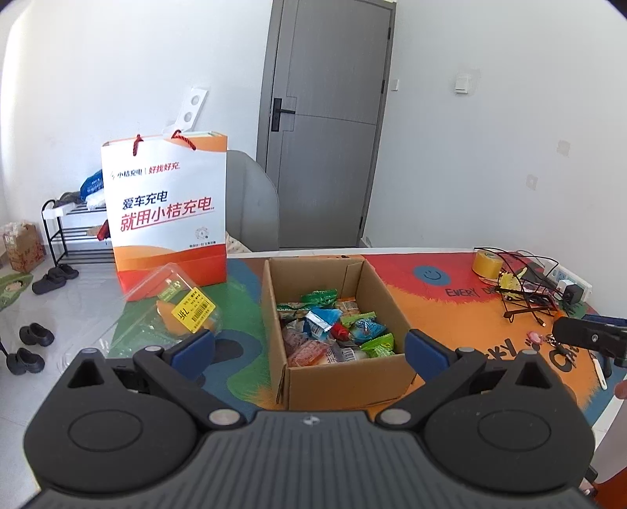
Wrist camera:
nearer item, pixel column 347, row 306 vs pixel column 173, row 127: Pixel column 347, row 306
measured depth of pixel column 210, row 220: 45.6 cm
pixel column 256, row 437 camera range: 5.2 cm
